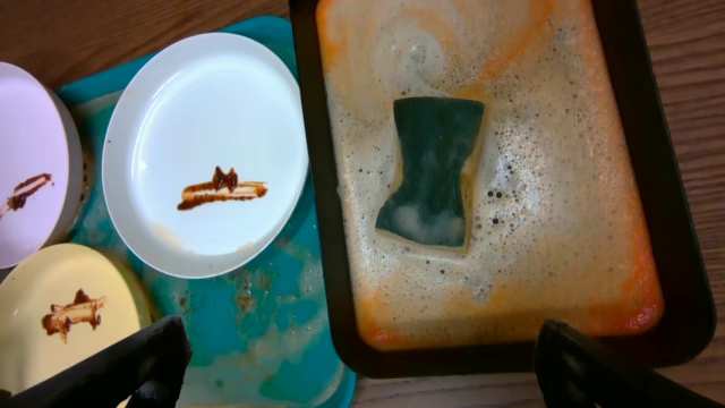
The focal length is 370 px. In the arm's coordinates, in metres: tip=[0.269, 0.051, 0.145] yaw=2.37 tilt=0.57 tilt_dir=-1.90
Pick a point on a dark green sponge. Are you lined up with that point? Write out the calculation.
Dark green sponge: pixel (421, 214)
Where the gripper would land: (420, 274)
Offset right in the picture ≈ 0.003 m
Offset up in the picture ≈ 0.037 m
Picture right, in the arm's axes = (cos(yaw), sin(yaw)) = (cos(2.37), sin(2.37)) = (-0.717, 0.697)
Picture up, in the arm's axes = (-sin(yaw), cos(yaw)) = (-0.697, -0.717)
Move = offset right × picture right + offset up × picture up = 0.003 × (-0.717, 0.697) + 0.037 × (-0.697, -0.717) = (-0.028, -0.024) m
Target = tip + move = (0.269, 0.051) + (-0.028, -0.024) = (0.241, 0.027) m
Distance to move = √((-0.028)² + (-0.024)²) = 0.037 m
Lined up (within 0.02 m)? 0.037 ≥ 0.02, so no
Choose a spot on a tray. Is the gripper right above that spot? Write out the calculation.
Tray: pixel (671, 345)
Where the gripper would land: (420, 274)
Offset right in the picture ≈ 0.122 m
Offset up in the picture ≈ -0.026 m
Picture right, in the arm's axes = (cos(yaw), sin(yaw)) = (cos(2.37), sin(2.37)) = (-0.717, 0.697)
Picture up, in the arm's axes = (-sin(yaw), cos(yaw)) = (-0.697, -0.717)
Move = offset right × picture right + offset up × picture up = 0.122 × (-0.717, 0.697) + (-0.026) × (-0.697, -0.717) = (-0.069, 0.104) m
Target = tip + move = (0.269, 0.051) + (-0.069, 0.104) = (0.200, 0.155) m
Distance to move = √((-0.069)² + 0.104²) = 0.125 m
Lined up (within 0.02 m)? 0.125 ≥ 0.02, so no
